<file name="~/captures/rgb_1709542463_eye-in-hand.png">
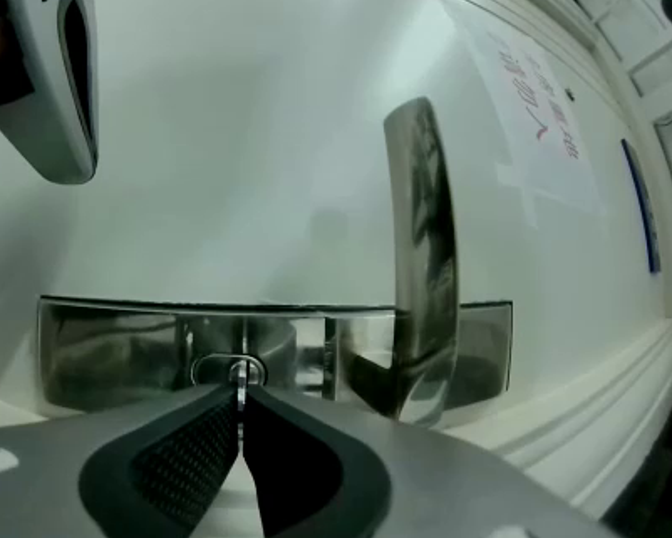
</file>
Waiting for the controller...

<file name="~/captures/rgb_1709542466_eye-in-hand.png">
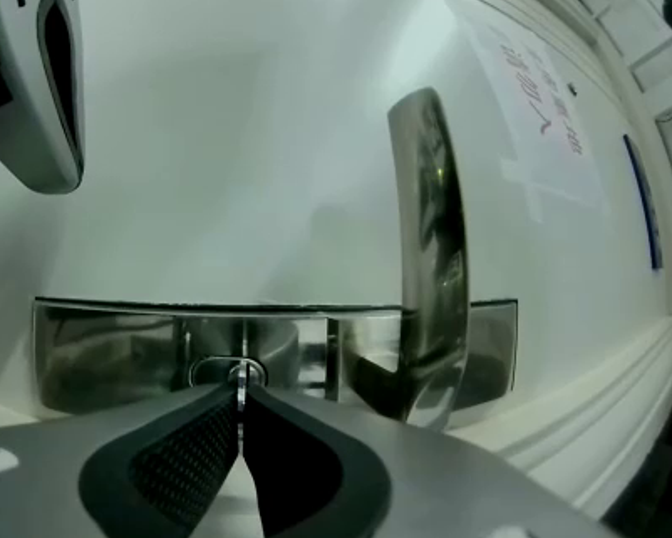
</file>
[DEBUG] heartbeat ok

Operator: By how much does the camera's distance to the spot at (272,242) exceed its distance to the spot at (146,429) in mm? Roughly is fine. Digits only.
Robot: 86
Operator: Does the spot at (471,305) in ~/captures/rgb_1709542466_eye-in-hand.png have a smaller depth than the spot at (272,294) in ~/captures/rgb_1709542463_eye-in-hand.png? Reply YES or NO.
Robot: NO
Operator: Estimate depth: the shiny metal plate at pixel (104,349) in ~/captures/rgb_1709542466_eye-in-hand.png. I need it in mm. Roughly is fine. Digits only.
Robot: 92
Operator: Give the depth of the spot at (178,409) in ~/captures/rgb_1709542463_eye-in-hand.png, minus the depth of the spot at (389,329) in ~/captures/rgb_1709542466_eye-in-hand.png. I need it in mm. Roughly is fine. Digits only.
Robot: -85
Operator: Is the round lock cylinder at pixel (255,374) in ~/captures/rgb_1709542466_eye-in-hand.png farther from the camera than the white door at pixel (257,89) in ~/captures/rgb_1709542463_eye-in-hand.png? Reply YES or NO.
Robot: NO
